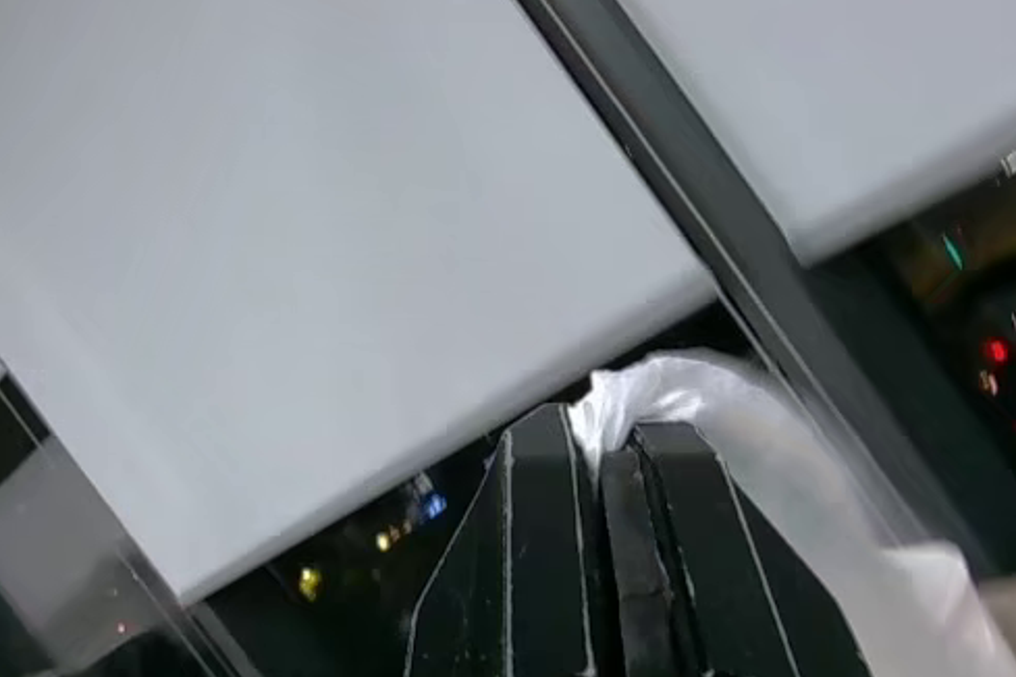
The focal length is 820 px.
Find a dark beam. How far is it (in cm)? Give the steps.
Location: (680, 192)
Edge pixels: (676, 223), (743, 177)
Span in pixels = √((743 - 676)² + (223 - 177)²) = 81 px
Actual span ≈ 6.8 cm
Depth = focal length · actual span / span in pixels = 820 · 6.8 / 81 = 68.8 cm
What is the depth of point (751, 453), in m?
0.114
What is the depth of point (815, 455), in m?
0.120
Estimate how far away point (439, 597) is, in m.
0.069
